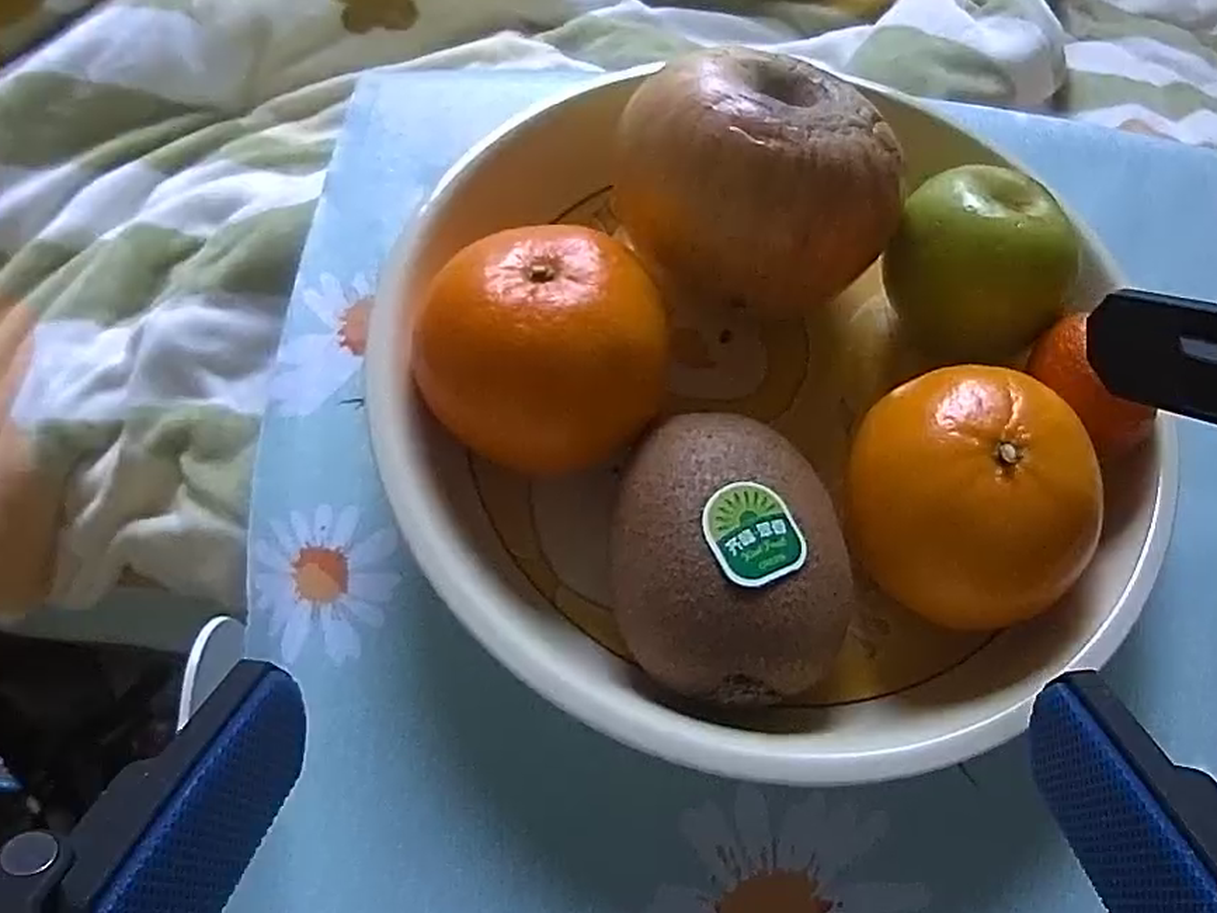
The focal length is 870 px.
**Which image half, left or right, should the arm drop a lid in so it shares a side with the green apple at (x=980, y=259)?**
right

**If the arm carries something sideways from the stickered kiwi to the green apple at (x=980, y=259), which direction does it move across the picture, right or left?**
right

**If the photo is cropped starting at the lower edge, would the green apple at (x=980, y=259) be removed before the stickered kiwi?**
no

